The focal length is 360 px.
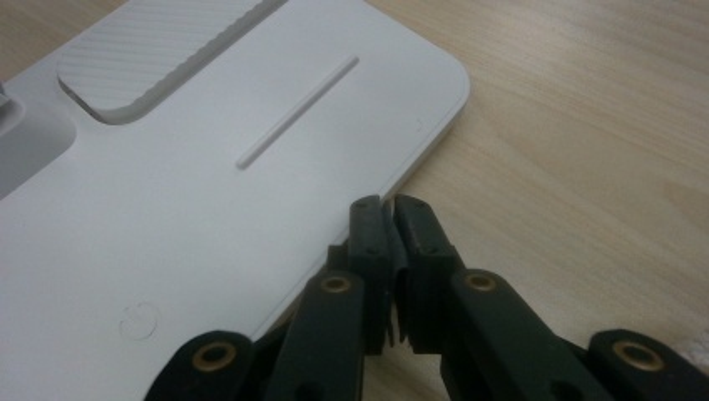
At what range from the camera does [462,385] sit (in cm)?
6.2

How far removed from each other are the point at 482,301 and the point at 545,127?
0.095 meters

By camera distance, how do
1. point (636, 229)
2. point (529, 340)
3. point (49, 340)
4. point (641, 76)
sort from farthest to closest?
point (641, 76), point (636, 229), point (49, 340), point (529, 340)

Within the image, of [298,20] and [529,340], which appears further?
[298,20]

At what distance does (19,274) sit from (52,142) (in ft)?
0.127

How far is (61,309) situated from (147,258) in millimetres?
25

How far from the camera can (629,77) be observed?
0.457ft

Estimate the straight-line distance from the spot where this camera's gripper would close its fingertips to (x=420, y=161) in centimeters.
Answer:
2.3

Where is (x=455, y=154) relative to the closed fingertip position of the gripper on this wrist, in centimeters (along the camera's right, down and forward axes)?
(2.7, -2.3, 1.5)

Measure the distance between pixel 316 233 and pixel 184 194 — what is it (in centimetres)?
4.1

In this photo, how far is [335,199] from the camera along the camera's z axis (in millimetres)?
107

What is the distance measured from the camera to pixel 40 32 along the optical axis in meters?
0.156

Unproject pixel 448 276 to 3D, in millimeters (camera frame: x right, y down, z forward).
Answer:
(18, 15, 70)

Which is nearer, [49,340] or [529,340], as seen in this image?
[529,340]

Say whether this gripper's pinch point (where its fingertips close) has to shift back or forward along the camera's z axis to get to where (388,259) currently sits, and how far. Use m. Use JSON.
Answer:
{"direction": "back", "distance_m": 0.043}

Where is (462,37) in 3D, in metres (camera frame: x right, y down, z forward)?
(0.045, -0.067, 0.149)

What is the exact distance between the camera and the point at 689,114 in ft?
0.433

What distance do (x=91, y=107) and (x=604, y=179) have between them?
0.169 metres

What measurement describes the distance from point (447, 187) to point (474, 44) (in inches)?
2.64

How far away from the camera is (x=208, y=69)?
12.3 centimetres

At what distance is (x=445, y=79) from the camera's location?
0.123 metres

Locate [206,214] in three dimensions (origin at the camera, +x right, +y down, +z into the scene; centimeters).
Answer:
(-4.2, 0.4, 10.4)

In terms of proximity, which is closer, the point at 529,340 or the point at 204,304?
the point at 529,340

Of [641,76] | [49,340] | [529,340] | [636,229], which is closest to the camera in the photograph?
[529,340]

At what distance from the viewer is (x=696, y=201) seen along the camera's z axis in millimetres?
118

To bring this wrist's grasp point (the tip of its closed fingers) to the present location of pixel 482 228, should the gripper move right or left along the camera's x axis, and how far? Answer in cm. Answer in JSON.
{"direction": "right", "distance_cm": 3.2}

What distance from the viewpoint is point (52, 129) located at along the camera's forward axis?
10.7cm
